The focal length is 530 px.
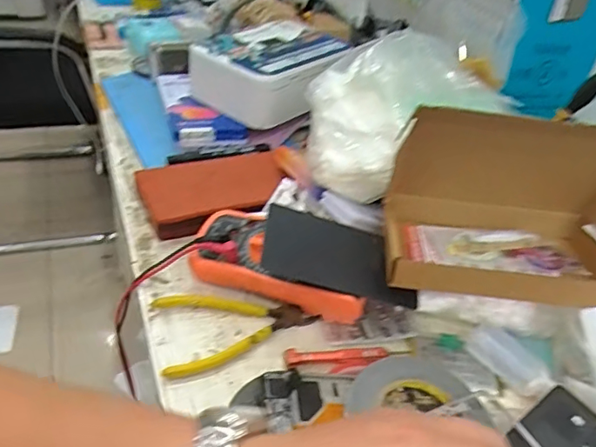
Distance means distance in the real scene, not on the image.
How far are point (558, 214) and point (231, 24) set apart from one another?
712 millimetres

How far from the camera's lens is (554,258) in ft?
1.612

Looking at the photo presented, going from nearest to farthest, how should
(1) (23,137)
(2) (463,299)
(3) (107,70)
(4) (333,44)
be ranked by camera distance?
(2) (463,299)
(4) (333,44)
(3) (107,70)
(1) (23,137)

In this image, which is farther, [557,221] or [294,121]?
[294,121]

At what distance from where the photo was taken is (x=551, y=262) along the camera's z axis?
0.491m

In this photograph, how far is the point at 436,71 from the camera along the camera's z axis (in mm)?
539

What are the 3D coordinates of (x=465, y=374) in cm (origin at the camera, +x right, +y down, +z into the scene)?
(15.6, 14.1, 48.7)

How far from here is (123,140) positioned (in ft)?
2.542

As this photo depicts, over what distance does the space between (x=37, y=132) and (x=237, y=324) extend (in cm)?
194.3

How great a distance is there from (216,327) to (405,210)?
0.718 feet

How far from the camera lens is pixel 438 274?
0.462 metres

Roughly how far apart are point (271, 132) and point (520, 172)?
38.6cm

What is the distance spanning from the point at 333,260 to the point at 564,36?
0.570 m

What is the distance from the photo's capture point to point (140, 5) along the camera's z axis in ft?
4.089

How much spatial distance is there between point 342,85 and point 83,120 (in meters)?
1.061

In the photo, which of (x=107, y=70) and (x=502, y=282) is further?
(x=107, y=70)

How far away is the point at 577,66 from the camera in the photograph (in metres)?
0.824

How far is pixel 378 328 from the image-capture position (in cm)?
51.9

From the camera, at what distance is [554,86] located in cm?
83.3

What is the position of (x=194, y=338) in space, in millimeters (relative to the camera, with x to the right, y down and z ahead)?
(-95, 107, 494)

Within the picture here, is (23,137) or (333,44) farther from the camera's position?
(23,137)

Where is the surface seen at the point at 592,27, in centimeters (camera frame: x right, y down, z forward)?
(45.4, -30.2, 79.5)

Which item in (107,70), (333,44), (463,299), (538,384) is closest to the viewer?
(538,384)
